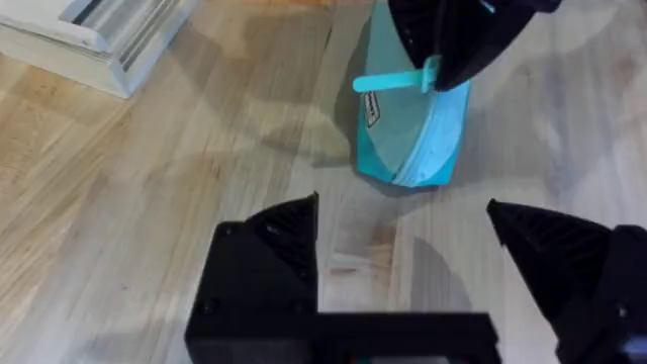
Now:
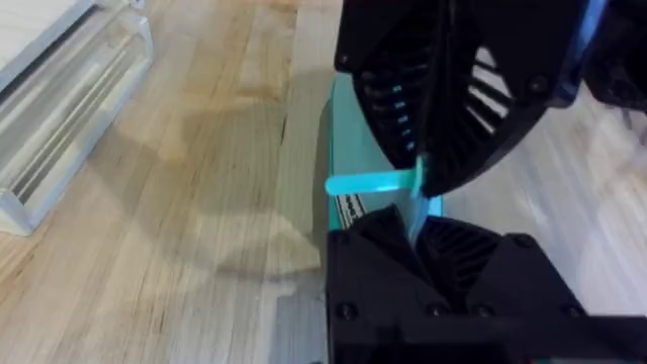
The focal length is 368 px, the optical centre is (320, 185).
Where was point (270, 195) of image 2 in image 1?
[310, 91]
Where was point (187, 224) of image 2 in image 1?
[241, 105]
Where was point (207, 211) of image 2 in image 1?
[258, 97]
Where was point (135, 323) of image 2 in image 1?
[200, 169]
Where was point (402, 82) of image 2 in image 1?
out of view
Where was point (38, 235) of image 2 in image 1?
[134, 99]
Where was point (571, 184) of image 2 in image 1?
[597, 114]
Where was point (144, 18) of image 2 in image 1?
out of view
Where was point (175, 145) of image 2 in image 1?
[236, 41]
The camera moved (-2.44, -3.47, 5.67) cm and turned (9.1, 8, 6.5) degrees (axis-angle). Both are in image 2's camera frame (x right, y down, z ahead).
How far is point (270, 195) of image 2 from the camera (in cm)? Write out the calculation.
Match in image 1: (310, 91)
Lens distortion: small
With the camera's turn undone = (310, 91) rotated by (-9.1, -8, -6.5) degrees = (252, 155)
Disparity in y = 155 - 195 = -40 px
Pixels from centre = 155 - 185 = -30 px
Depth = (focal length * move down - pixels from centre * move ahead) / disparity = (368 * (-3.47) - (-30) * 5.67) / (-40) = (-1276.96 - (-170.1)) / (-40) = -1106.86 / (-40) = 27.7 cm
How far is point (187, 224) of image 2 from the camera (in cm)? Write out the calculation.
Match in image 1: (241, 105)
Lens distortion: small
With the camera's turn undone = (241, 105) rotated by (-9.1, -8, -6.5) degrees = (182, 175)
Disparity in y = 175 - 224 = -49 px
Pixels from centre = 175 - 185 = -10 px
Depth = (focal length * move down - pixels from centre * move ahead) / disparity = (368 * (-3.47) - (-10) * 5.67) / (-49) = (-1276.96 - (-56.7)) / (-49) = -1220.26 / (-49) = 24.9 cm
